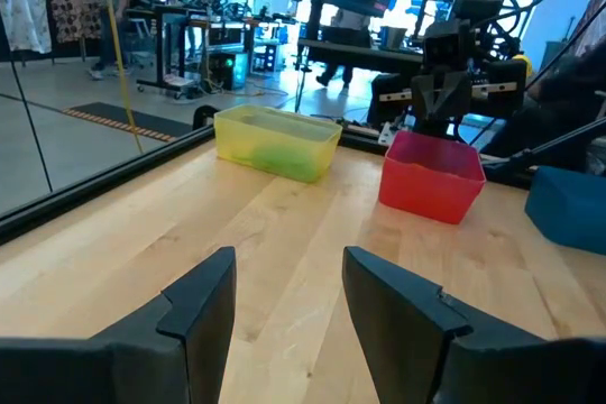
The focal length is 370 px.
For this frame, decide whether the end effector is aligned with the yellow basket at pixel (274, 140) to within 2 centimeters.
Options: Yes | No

No

